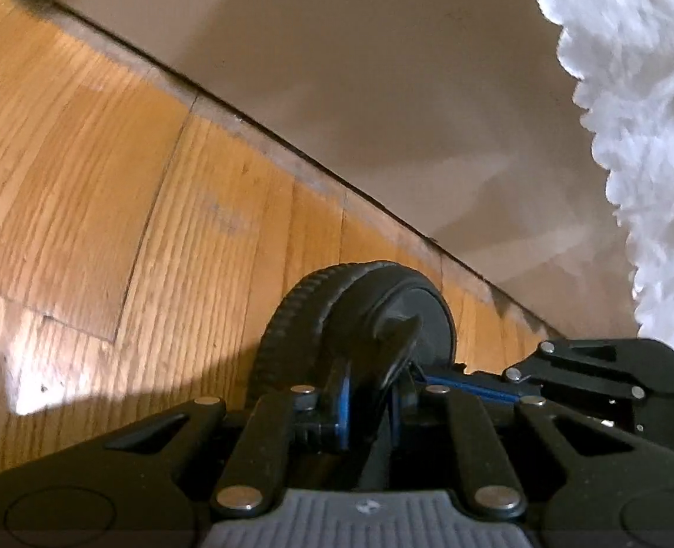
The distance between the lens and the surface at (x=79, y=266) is 180 mm.
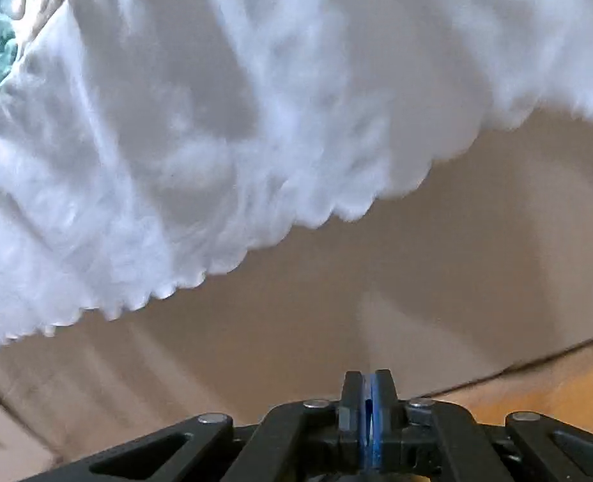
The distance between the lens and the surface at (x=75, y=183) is 344 mm.
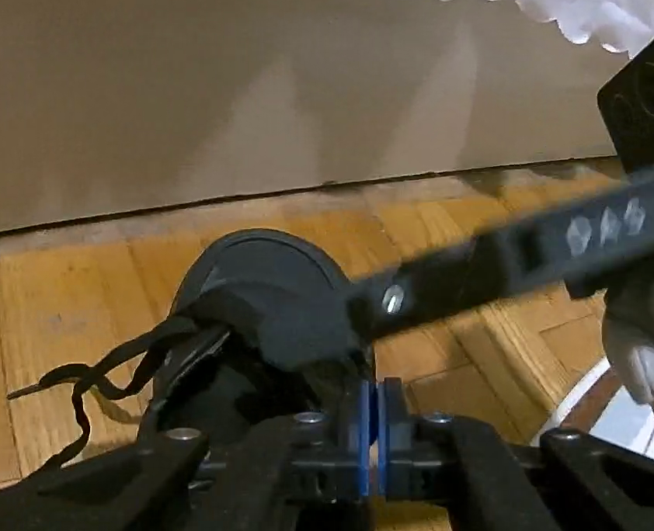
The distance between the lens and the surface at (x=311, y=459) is 99 mm.
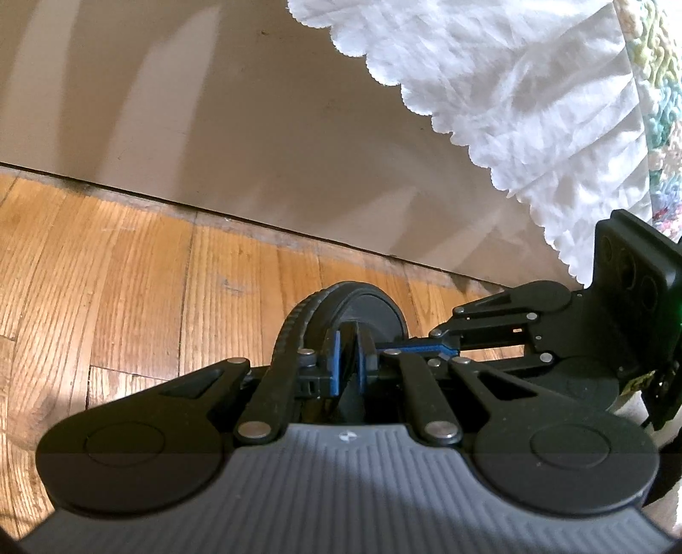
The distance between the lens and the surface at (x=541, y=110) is 234 mm.
